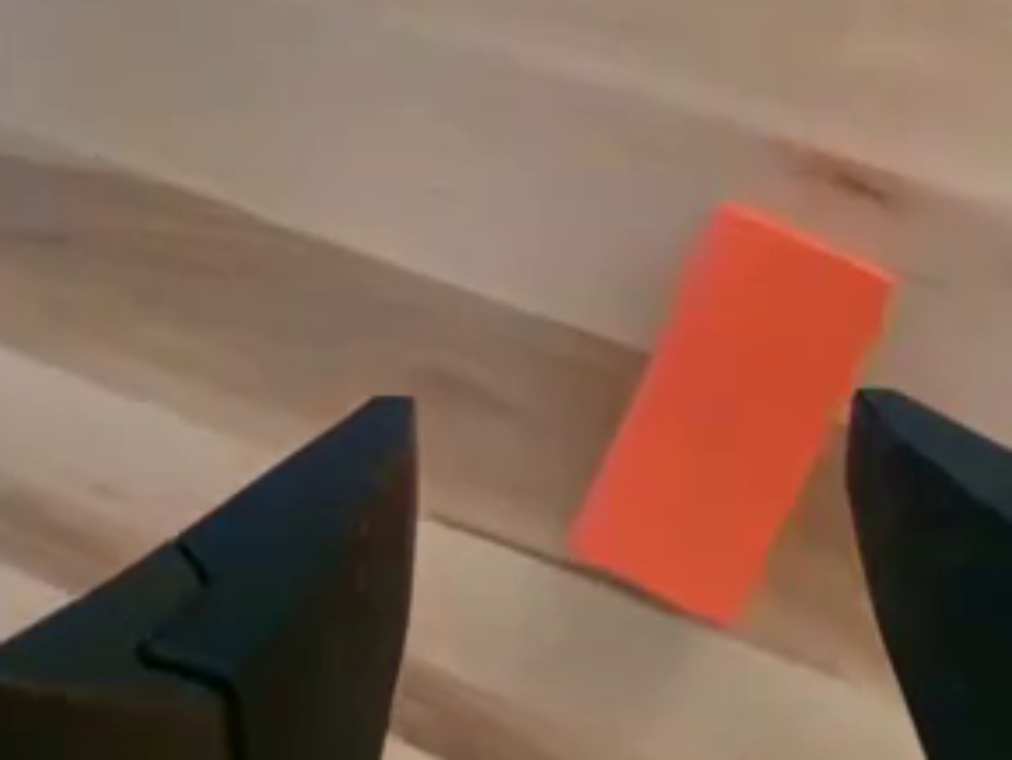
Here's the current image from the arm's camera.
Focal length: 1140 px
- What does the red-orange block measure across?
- 3 cm
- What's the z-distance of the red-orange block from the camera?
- 17 cm
